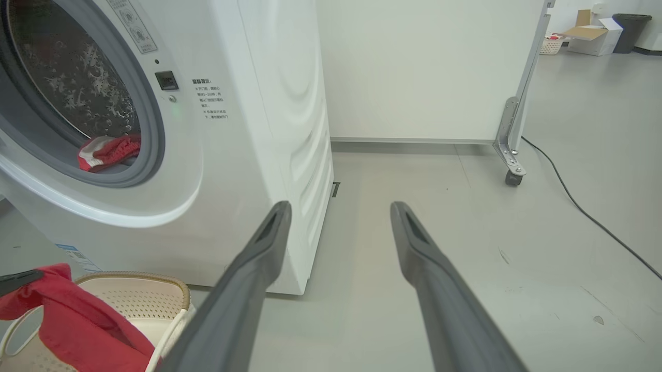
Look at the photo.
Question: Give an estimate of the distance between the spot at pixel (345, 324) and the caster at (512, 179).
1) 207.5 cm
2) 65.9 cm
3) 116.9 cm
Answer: 2)

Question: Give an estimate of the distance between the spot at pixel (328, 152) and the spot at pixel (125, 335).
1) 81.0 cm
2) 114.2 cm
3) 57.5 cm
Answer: 3)

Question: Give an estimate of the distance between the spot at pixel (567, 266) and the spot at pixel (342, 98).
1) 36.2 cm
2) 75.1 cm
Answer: 2)

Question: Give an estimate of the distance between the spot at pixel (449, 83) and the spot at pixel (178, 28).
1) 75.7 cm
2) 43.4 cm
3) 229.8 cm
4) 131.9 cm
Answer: 1)

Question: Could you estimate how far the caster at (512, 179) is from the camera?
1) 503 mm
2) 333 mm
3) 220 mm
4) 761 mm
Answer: 4)

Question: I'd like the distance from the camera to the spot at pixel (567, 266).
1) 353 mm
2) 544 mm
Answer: 2)

